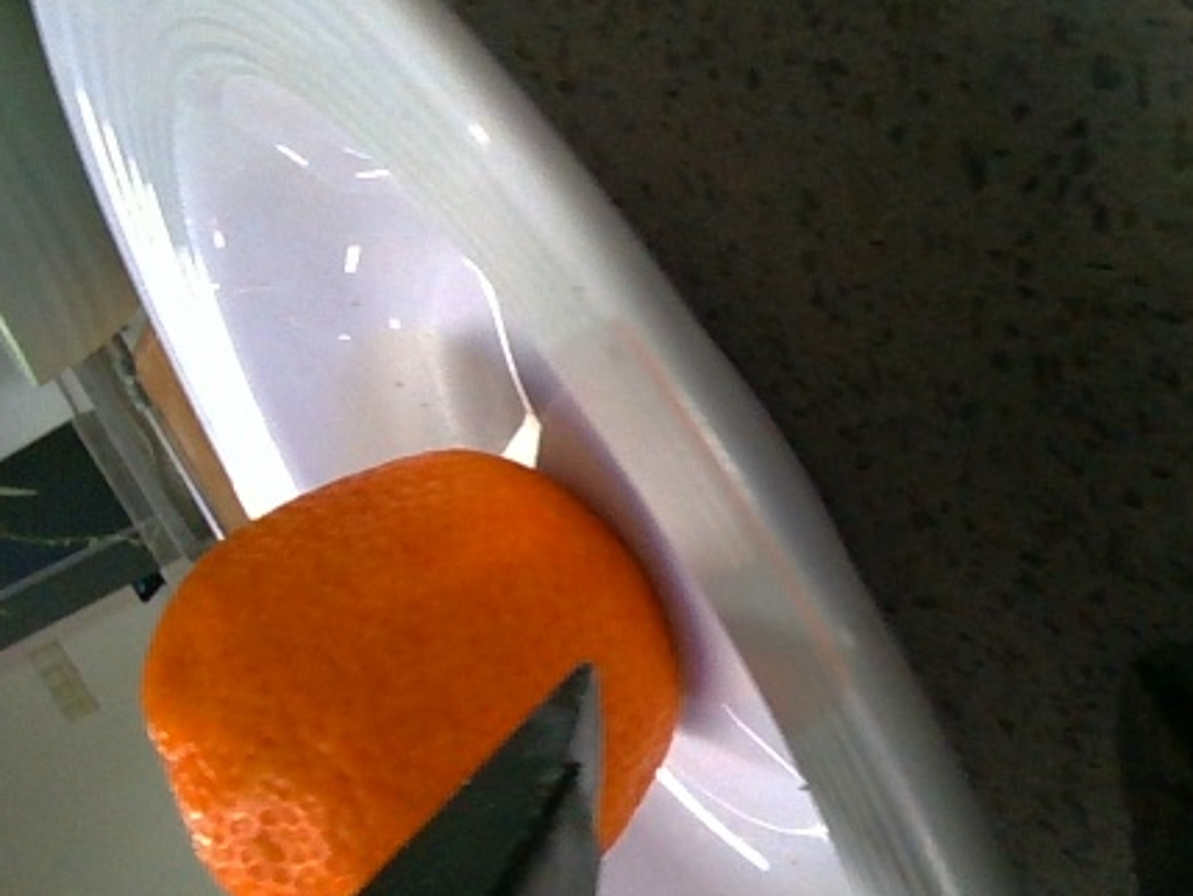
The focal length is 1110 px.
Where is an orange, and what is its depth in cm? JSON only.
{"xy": [365, 638], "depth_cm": 13.6}
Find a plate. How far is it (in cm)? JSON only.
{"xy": [376, 262], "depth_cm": 17.0}
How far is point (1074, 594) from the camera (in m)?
0.100
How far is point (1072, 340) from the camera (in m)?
0.087
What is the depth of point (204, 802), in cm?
13.4
